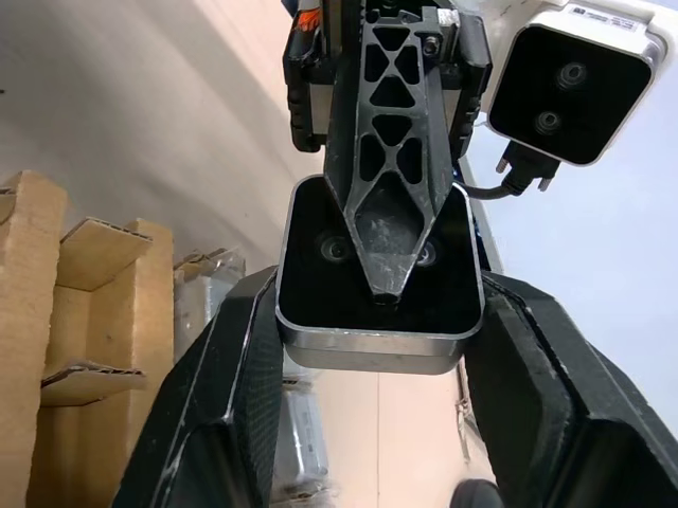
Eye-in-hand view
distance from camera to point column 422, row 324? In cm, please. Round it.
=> 8
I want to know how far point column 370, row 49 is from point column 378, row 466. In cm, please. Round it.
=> 27
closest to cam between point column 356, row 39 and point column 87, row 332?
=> point column 356, row 39
